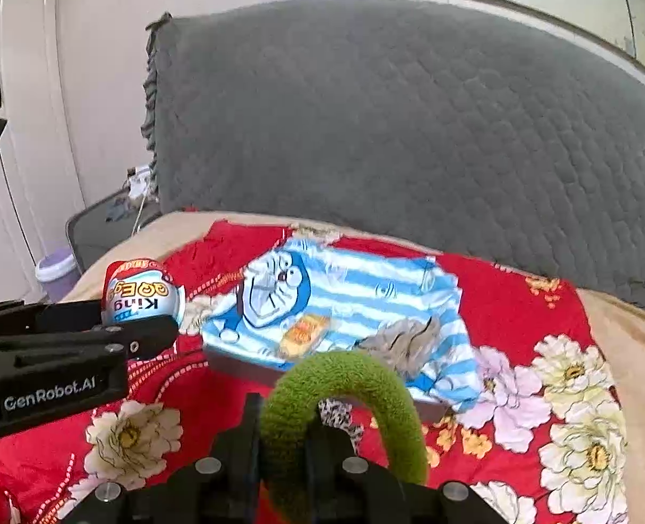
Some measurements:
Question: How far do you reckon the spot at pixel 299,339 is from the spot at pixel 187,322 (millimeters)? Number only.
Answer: 171

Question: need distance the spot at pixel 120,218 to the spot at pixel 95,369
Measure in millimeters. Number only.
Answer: 1049

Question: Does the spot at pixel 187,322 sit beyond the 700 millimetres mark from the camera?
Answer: no

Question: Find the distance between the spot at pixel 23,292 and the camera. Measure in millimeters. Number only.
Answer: 1061

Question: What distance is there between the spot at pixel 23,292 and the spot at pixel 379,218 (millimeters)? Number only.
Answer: 1562

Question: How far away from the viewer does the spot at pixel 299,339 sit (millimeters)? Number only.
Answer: 400

